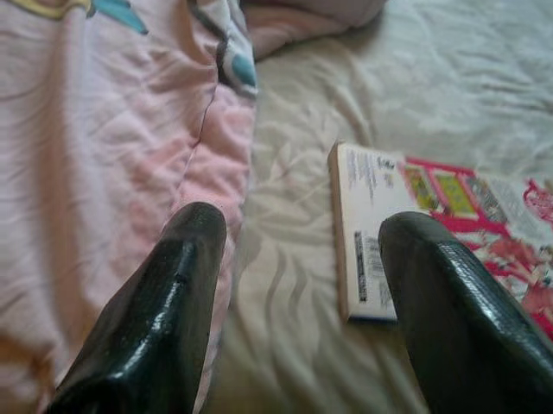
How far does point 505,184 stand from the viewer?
32.5 cm

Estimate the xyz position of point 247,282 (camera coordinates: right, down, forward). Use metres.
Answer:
(-0.019, 0.048, 0.223)

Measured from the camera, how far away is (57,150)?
0.201 meters

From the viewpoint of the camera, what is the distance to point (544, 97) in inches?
18.74

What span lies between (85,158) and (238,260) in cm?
11.1

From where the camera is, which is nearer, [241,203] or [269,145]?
[241,203]

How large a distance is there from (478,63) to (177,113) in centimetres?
45.0

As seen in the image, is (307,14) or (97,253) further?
(307,14)

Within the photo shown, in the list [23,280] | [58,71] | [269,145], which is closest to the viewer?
[23,280]

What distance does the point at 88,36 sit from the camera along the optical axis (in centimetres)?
24.8

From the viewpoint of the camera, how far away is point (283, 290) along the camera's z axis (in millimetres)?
225

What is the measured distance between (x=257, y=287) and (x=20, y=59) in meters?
0.210

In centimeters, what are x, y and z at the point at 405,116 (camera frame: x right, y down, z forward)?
(13.8, -9.9, 37.4)

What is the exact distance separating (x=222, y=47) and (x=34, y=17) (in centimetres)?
13.5

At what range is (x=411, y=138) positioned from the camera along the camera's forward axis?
352 millimetres

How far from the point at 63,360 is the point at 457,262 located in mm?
172

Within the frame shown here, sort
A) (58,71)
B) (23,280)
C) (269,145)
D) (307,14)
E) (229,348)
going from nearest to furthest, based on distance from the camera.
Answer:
(23,280), (229,348), (58,71), (269,145), (307,14)

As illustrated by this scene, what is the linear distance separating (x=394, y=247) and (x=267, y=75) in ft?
1.006

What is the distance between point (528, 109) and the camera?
1.464ft

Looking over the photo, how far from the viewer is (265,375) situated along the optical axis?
201 mm

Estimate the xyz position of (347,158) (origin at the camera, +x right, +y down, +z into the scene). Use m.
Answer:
(0.060, -0.042, 0.298)

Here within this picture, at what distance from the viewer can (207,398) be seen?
0.630 feet

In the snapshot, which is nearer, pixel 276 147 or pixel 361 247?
pixel 361 247
